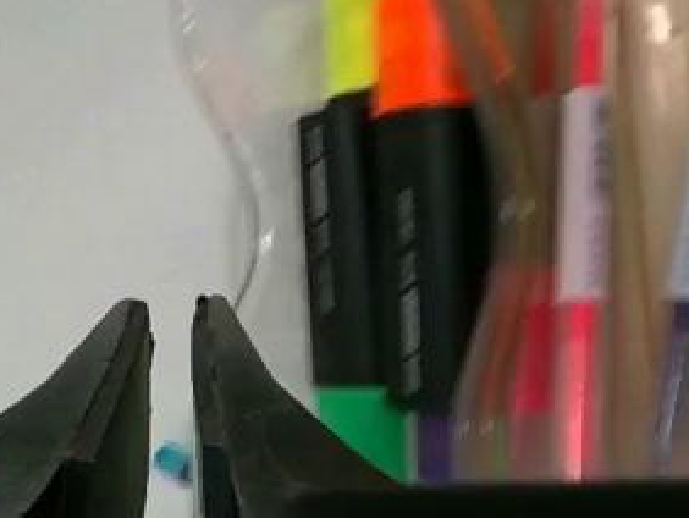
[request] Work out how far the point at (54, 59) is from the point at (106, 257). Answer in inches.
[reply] It comes to 3.5 in.
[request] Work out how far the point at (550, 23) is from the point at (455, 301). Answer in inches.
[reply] It comes to 2.7 in.
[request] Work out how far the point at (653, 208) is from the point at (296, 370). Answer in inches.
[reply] It comes to 4.6 in.
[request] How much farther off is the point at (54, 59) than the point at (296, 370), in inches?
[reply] Looks like 3.1 in.
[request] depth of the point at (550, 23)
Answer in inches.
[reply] Roughly 9.1 in from the viewpoint.
